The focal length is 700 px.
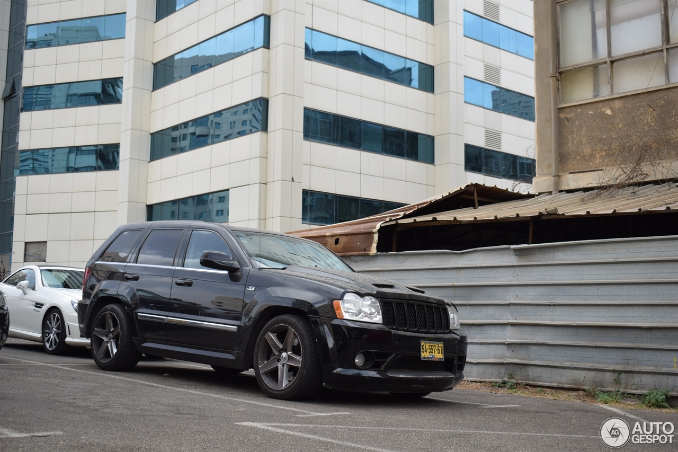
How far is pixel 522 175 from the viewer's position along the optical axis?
33.6m

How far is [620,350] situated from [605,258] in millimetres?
1145

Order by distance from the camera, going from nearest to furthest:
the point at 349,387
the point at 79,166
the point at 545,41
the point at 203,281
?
the point at 349,387, the point at 203,281, the point at 545,41, the point at 79,166

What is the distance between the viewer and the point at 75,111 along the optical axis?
33125 mm

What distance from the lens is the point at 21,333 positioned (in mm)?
11562

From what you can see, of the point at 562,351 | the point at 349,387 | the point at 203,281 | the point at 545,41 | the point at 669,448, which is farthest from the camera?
the point at 545,41

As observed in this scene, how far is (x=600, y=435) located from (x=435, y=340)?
174 centimetres

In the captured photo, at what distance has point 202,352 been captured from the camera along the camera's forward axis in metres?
7.23

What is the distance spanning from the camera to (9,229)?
3812cm

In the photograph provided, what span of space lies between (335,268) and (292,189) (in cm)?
1706

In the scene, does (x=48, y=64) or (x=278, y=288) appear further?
(x=48, y=64)

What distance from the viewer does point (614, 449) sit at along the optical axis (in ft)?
16.4

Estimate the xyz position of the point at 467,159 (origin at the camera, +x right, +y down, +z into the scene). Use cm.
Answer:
(572, -293, 3097)

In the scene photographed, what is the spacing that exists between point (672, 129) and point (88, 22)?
97.0 feet

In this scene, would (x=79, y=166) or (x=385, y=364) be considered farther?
(x=79, y=166)

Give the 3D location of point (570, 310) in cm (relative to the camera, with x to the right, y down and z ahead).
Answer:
(297, 109, 898)

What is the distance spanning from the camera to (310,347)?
6.31m

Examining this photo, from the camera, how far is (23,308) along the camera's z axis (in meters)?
11.6

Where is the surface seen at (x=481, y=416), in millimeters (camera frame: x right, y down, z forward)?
(1280, 1716, 6289)

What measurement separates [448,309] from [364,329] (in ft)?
4.39

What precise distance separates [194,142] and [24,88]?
38.7ft

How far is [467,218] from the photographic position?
34.1ft

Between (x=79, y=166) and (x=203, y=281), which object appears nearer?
(x=203, y=281)
